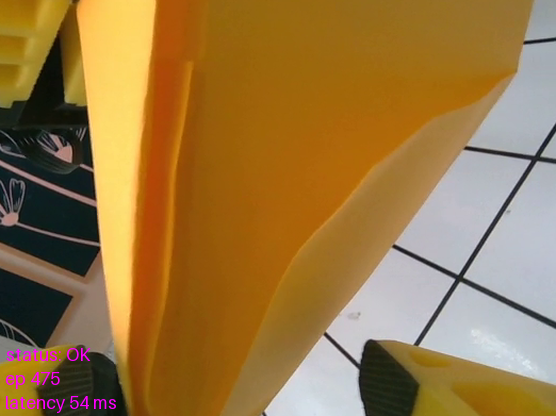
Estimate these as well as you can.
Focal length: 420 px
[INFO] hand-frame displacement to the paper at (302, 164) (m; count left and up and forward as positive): [-0.012, 0.049, -0.005]
